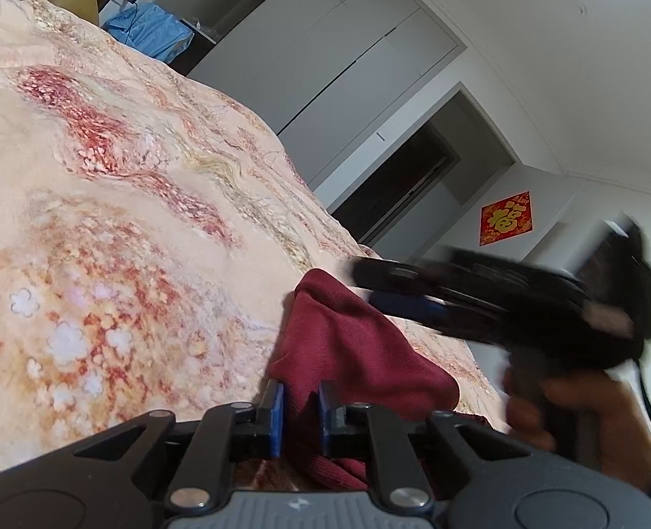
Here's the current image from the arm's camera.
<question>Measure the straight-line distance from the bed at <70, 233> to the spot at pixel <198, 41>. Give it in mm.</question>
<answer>2847 mm</answer>
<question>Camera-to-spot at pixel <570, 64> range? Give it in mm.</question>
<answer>1900 mm</answer>
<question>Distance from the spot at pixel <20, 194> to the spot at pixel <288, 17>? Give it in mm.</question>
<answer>2809 mm</answer>
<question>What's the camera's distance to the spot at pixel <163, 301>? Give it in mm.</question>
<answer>139 mm</answer>
